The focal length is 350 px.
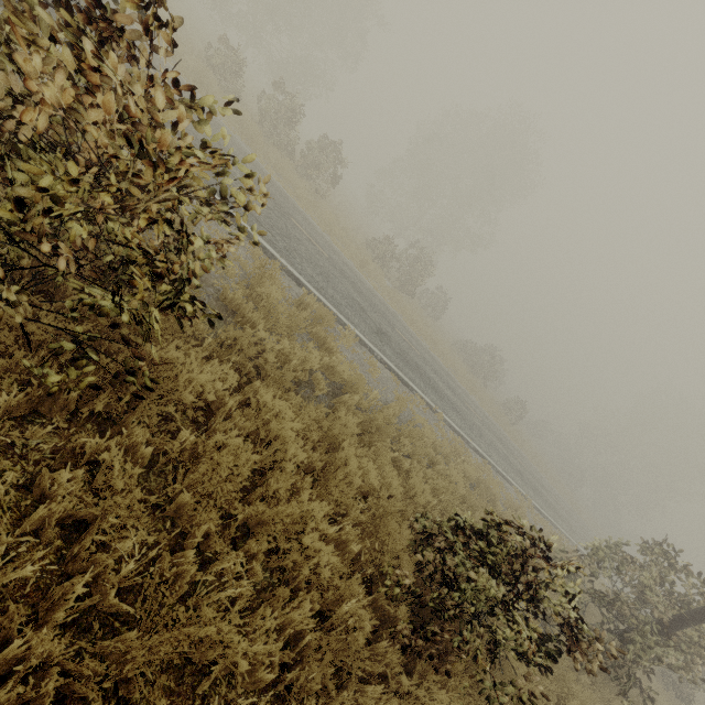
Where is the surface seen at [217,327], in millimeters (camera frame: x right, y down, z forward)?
(-1941, -357, 5070)

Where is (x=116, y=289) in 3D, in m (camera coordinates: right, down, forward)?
(-1.33, -0.36, 1.98)

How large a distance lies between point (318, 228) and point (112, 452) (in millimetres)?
13735

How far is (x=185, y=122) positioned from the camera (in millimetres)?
1857

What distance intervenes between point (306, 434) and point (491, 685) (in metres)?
3.37

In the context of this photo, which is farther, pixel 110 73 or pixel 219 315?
pixel 219 315

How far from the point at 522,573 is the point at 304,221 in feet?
39.3

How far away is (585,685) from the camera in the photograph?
24.3 feet

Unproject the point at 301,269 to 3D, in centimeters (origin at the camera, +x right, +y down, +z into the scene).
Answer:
(-133, -215, 913)

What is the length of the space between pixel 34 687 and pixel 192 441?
1794 mm

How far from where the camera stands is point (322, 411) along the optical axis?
5762 millimetres

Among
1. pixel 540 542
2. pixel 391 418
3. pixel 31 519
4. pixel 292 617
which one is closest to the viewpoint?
pixel 31 519

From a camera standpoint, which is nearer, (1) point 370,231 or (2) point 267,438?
(2) point 267,438

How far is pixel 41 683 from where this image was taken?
1.80m

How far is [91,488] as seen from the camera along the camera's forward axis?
2.65 metres

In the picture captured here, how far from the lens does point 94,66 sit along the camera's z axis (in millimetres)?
1473

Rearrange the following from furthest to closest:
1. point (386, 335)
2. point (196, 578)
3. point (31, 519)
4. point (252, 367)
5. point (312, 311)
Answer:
1. point (386, 335)
2. point (312, 311)
3. point (252, 367)
4. point (196, 578)
5. point (31, 519)

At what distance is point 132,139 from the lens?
7.20 ft

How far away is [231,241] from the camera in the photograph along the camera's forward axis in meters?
2.89

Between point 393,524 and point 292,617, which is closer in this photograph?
point 292,617

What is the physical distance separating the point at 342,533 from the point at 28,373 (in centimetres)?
338

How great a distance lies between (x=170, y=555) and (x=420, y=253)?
26.2m
